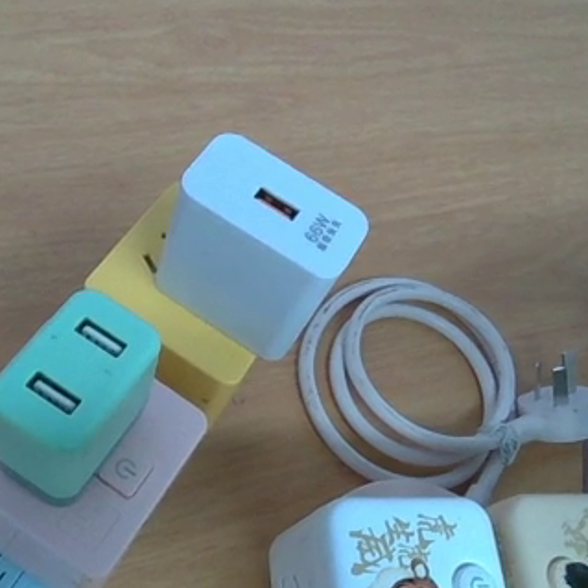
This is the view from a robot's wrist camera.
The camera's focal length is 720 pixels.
Suppose the green adapter at pixel column 67, row 397 slid a tiny bit right within the picture. Would its on-screen distance from the yellow block at pixel column 203, row 365 grow?
No
If the picture were reflected across its vertical centre line, is the green adapter at pixel column 67, row 397 then to the right or left of the white adapter at pixel column 264, row 240?
Right
Say someone nudges the yellow block at pixel column 203, row 365 straight away from the middle of the picture. Would it slide right or left?
Left
